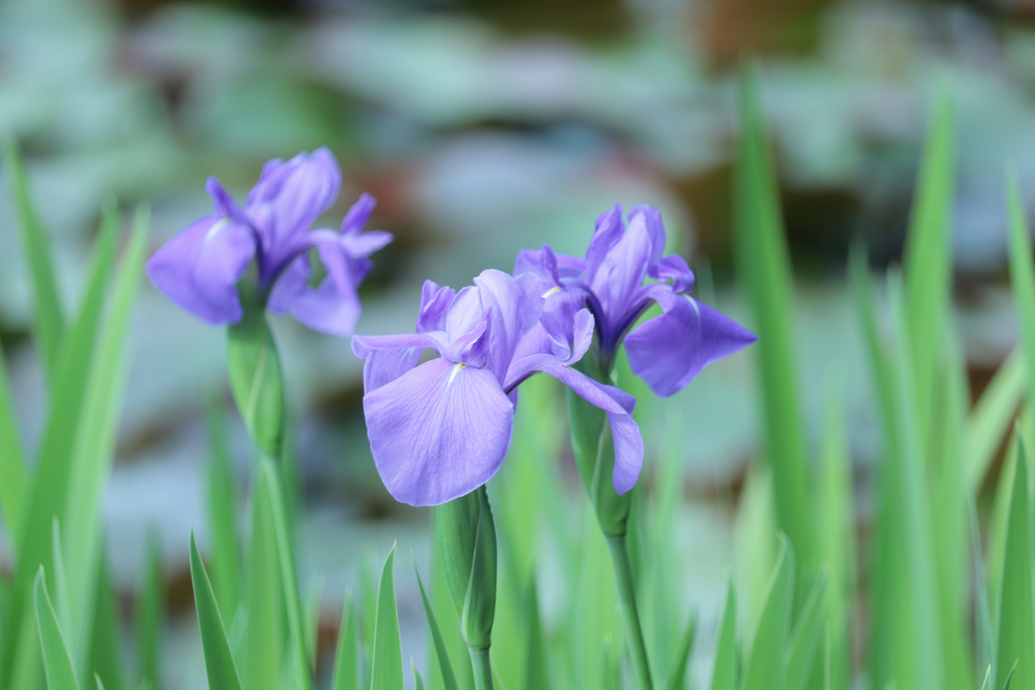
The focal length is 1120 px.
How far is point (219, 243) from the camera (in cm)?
46.9
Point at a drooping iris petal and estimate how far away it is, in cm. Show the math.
Pixel: (438, 431)
Edge pixels: (379, 472), (501, 388)
Size in the image = √((501 - 379)² + (472 - 388)²) = 148 px
Physical size ≈ 4.9 cm
Distance = focal length × physical size / size in the image = 1120 × 4.9 / 148 = 37.1 cm
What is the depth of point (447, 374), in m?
0.386
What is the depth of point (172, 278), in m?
0.464
